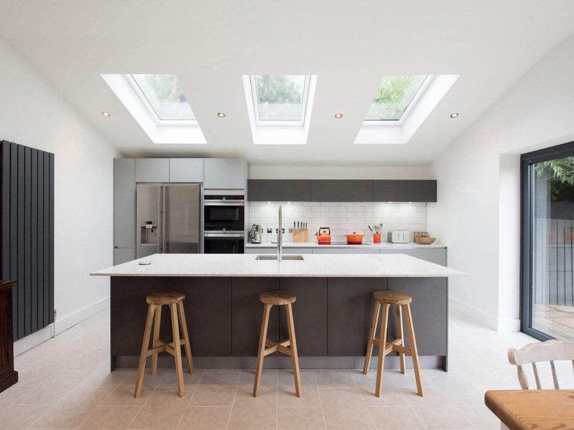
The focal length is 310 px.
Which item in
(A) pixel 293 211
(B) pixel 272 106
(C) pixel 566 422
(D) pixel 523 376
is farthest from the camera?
(A) pixel 293 211

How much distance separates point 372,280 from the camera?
8.83 feet

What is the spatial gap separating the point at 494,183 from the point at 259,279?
3.02 meters

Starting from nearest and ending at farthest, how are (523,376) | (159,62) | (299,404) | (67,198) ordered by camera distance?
(523,376) → (299,404) → (159,62) → (67,198)

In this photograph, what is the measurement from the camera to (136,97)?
405cm

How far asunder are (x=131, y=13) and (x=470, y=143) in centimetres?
413

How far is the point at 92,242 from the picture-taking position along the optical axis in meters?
4.10

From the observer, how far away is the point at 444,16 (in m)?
2.50

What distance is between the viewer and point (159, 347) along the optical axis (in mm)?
2383

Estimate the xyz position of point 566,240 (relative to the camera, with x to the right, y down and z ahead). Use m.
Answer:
(2.75, 0.26, 3.17)

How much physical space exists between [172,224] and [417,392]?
375cm

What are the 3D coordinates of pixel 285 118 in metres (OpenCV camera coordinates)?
(-0.02, -1.42, 4.62)

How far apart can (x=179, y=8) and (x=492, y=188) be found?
12.4ft

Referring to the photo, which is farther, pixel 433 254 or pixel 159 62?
pixel 433 254

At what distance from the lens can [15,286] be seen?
281 centimetres

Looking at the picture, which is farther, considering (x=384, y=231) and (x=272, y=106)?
(x=384, y=231)

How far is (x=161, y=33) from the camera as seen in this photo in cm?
265

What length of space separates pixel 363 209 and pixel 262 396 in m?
3.85

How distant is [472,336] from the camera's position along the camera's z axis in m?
3.53

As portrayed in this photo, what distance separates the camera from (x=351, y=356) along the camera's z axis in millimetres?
2683

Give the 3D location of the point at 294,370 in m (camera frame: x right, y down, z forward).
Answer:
(0.06, 1.13, 2.28)

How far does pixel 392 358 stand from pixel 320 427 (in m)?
1.08
